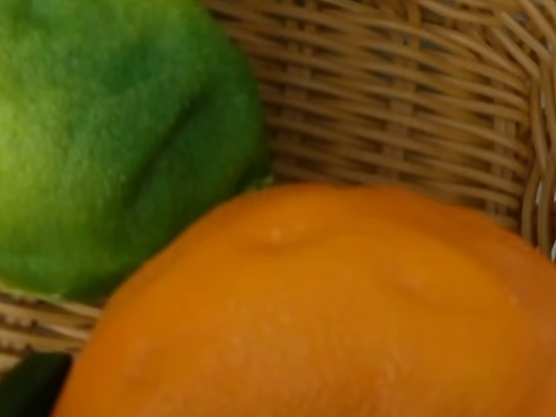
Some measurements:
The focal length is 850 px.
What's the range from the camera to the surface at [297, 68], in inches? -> 8.3 in
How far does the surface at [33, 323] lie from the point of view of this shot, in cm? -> 20.3 cm
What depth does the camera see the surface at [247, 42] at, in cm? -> 20.7 cm
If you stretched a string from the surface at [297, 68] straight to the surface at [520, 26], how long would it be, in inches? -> 2.2 in
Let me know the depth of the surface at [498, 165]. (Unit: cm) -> 21.3 cm
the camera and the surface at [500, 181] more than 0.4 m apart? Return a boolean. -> false
